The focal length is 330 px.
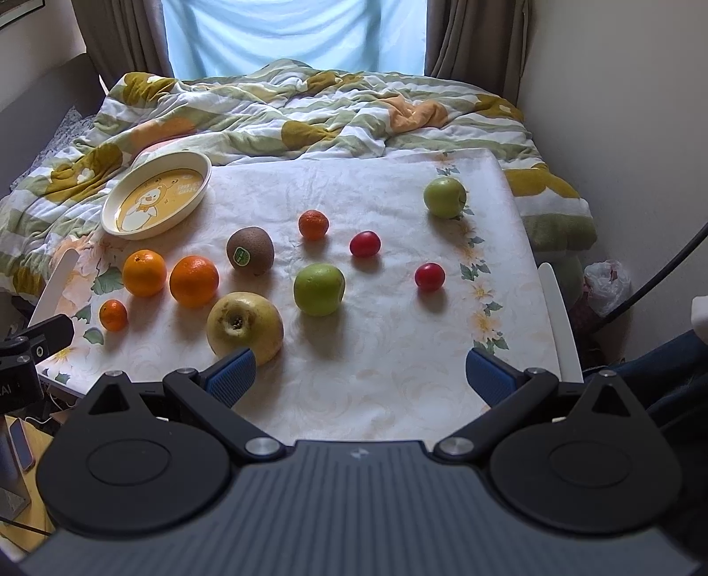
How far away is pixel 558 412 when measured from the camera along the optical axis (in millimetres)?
75

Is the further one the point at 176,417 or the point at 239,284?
the point at 239,284

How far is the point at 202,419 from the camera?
6.5 cm

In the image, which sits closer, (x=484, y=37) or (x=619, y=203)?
(x=619, y=203)

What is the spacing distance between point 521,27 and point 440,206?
4.067ft

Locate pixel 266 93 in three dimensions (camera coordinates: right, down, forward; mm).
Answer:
(-327, -640, 1027)

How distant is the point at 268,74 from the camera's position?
3.770ft

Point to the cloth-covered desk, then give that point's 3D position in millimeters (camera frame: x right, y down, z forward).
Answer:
(376, 390), at (17, 106, 282)

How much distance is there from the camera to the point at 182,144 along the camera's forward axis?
0.811 metres

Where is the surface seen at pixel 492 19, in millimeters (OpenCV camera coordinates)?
(581, -1087, 1017)

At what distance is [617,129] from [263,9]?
1.525 metres

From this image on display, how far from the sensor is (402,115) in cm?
91.6

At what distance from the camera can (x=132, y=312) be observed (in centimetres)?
32.8

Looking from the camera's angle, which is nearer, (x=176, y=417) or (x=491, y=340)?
(x=176, y=417)

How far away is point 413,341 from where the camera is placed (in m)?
0.313

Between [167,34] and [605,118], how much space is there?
73.44 inches

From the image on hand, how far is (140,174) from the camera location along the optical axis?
1.518ft

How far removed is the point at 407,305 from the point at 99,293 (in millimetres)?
399
